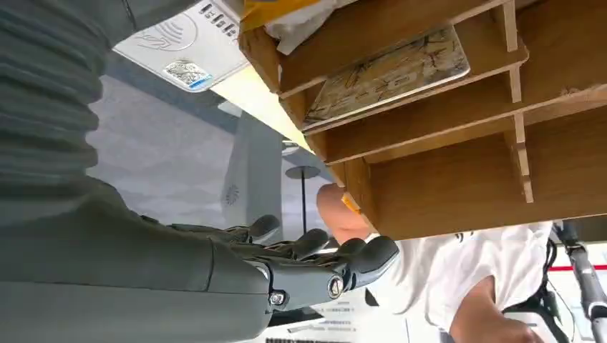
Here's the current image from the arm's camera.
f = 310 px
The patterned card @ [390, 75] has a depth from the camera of 107 millimetres.
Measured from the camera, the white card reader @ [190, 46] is 191 millimetres away.
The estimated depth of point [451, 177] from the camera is 217 millimetres.
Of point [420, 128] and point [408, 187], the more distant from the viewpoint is point [408, 187].
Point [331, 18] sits 150 millimetres from the camera.
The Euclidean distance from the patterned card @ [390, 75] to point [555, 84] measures 83 millimetres.
